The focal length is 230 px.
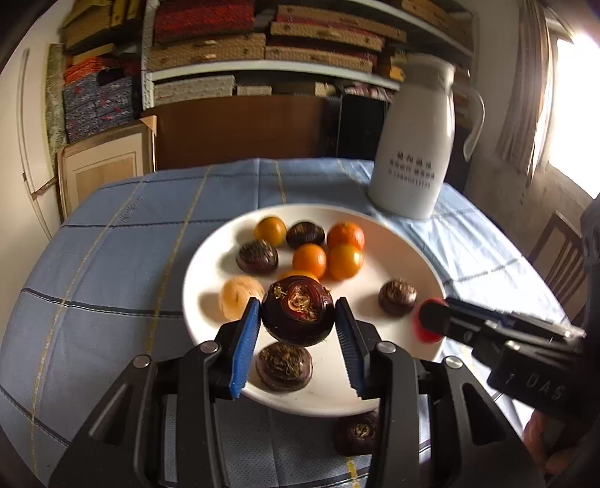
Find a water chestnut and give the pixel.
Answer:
[298,310]

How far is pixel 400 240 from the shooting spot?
0.884ft

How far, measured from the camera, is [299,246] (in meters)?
0.272

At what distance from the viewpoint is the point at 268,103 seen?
0.905 metres

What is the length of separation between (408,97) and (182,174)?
478 millimetres

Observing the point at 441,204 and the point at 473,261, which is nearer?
the point at 473,261

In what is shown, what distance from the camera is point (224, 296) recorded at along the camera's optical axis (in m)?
0.181

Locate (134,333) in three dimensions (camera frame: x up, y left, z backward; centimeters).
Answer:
(-8.4, 15.9, -17.4)

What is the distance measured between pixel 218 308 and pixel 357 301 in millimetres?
136

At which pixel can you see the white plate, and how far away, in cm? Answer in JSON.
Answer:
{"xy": [210, 270], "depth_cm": 22.1}

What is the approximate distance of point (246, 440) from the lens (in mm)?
121

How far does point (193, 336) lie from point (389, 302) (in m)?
0.174

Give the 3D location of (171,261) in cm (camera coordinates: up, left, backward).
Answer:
(-1.8, 15.5, -25.4)

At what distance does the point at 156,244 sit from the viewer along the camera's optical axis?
0.903 ft

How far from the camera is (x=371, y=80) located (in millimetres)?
909

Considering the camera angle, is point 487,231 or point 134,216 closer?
point 134,216

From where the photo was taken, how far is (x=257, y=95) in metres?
0.876

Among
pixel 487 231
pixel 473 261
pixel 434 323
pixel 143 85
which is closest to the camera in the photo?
pixel 434 323

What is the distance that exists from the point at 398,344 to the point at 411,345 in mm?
13
